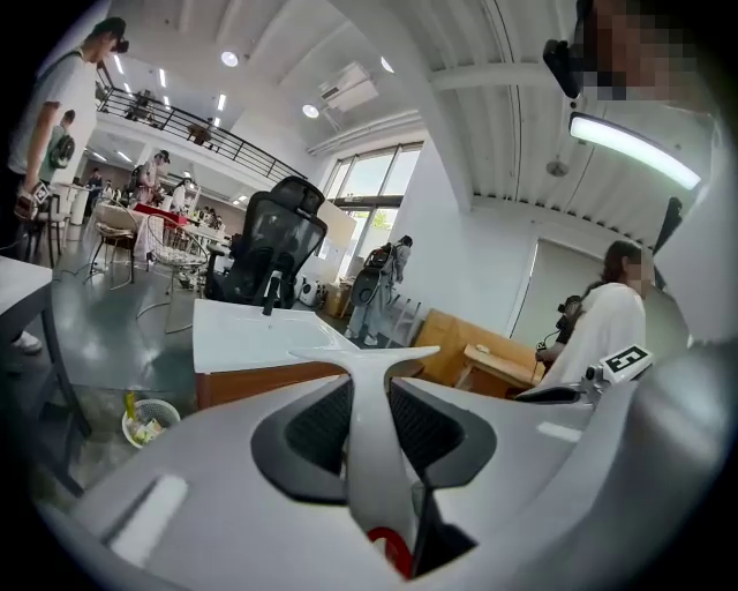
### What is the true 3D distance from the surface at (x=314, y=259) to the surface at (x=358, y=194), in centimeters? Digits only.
248.7

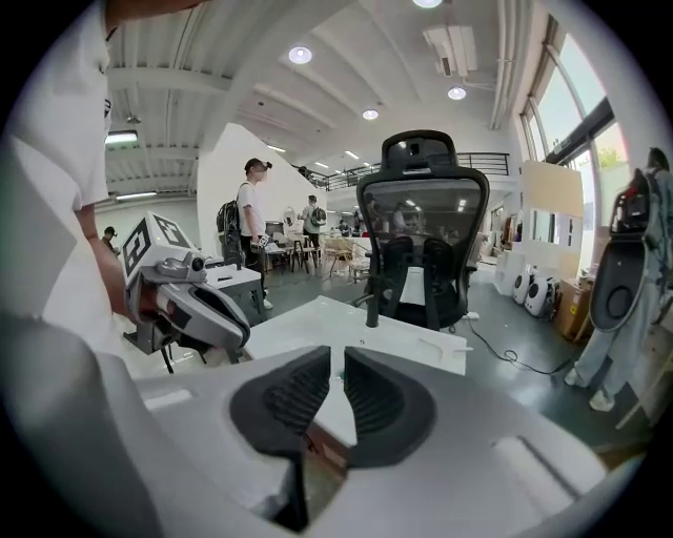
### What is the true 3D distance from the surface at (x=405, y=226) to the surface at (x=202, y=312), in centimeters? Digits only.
68.3

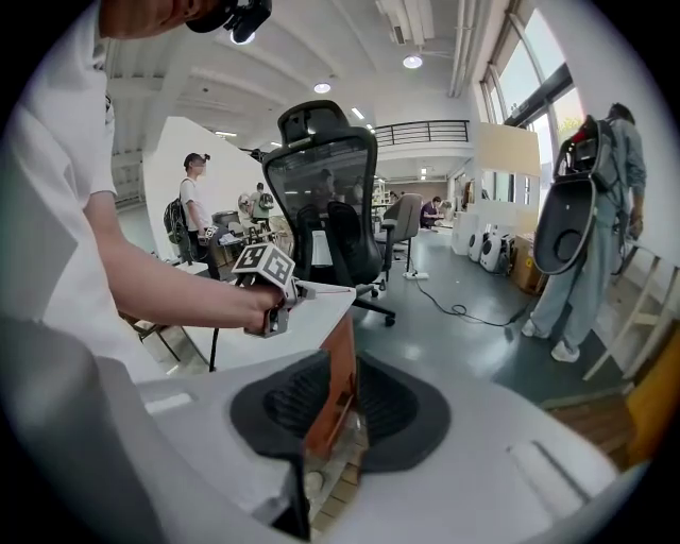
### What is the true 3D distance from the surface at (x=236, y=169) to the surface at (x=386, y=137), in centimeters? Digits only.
489.2

